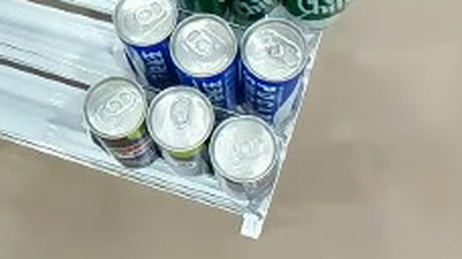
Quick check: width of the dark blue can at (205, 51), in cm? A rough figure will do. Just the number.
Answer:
5
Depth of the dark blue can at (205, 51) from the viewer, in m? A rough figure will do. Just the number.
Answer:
0.55
